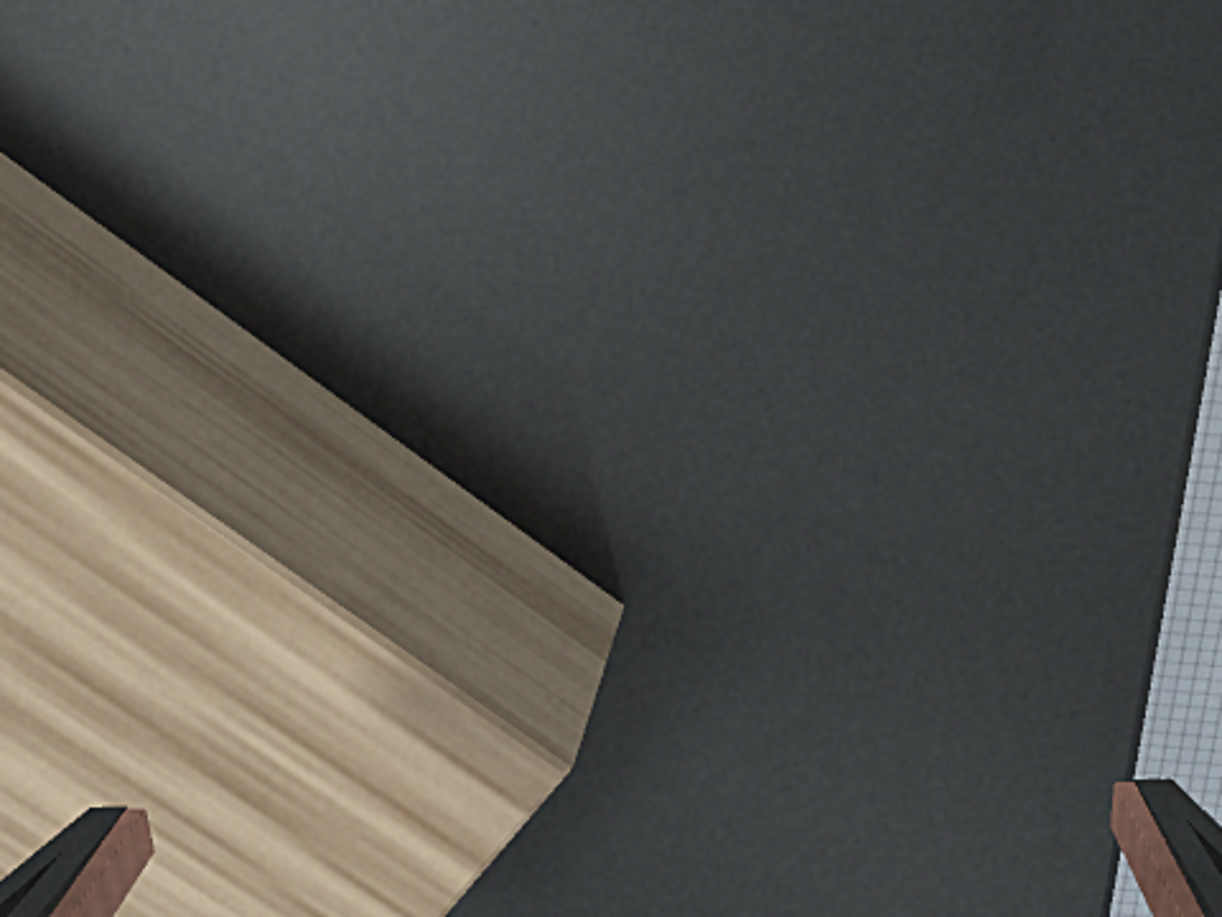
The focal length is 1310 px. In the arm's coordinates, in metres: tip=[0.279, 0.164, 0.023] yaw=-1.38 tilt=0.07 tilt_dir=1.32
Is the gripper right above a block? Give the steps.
Block: at (199, 587)
Spot straight below the gripper: (698, 516)
Error right in the image: about -0.048 m
Error up in the image: about 0.008 m (measured parallel to the ground, though from here the point appears below the landing spot)
Image right, in the arm's axes = (cos(yaw), sin(yaw)) = (cos(-1.38), sin(-1.38)) = (0.190, -0.982)
Image up, in the arm's axes = (-sin(yaw), cos(yaw)) = (0.982, 0.190)
Move = error right * image right + error up * image up = -0.048 * (0.190, -0.982) + 0.008 * (0.982, 0.190) = (-0.001, 0.049) m
New position = tip + move = (0.279, 0.164) + (-0.001, 0.049) = (0.278, 0.213) m
Distance to move = sqrt((-0.001)^2 + 0.049^2) = 0.049 m
Lined up (within 0.02 m)? 0.049 >= 0.02, so no
